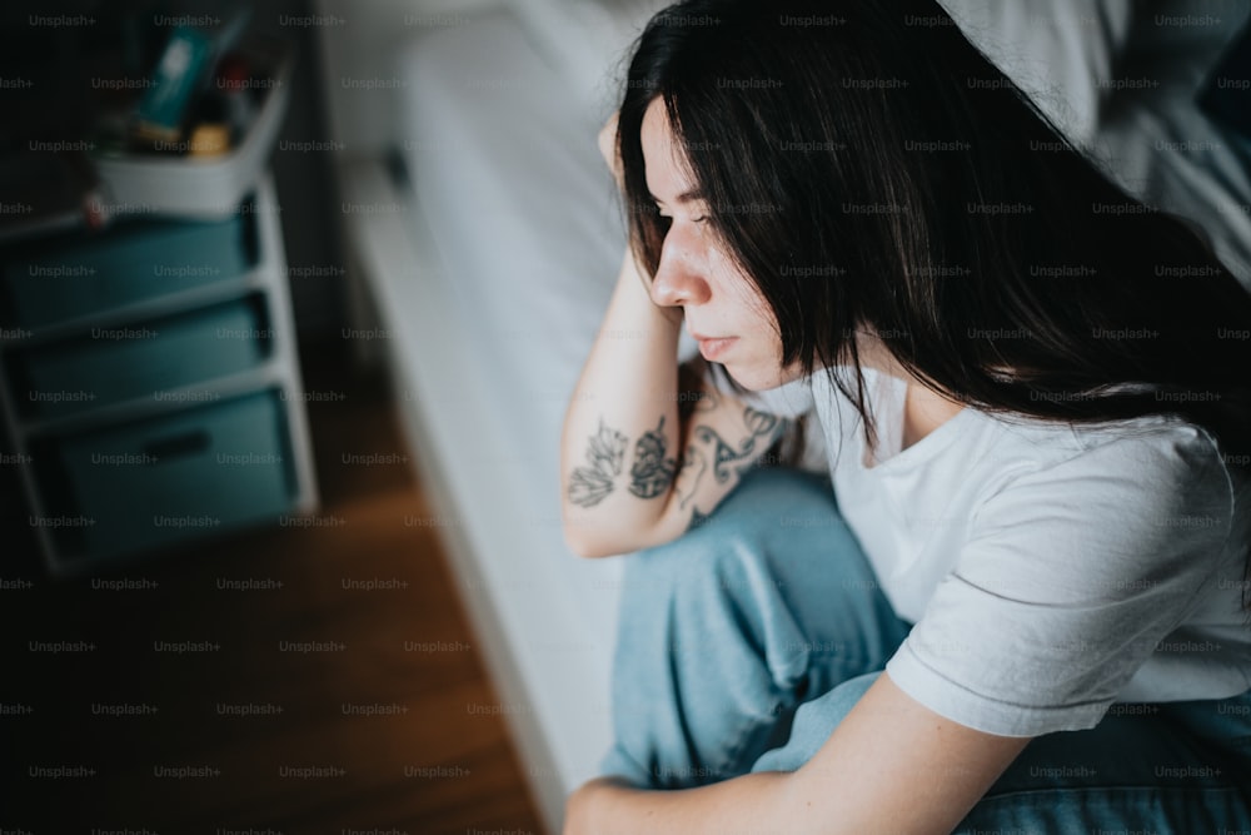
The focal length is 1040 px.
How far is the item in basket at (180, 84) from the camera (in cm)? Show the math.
Endpoints: (198, 26), (150, 141)
True span ~ 14.0 cm
Span in the image = sqrt((198 - 150)**2 + (141 - 26)**2) = 125 px
Depth = focal length * true span / span in the image = 1040 * 14.0 / 125 = 116.5 cm
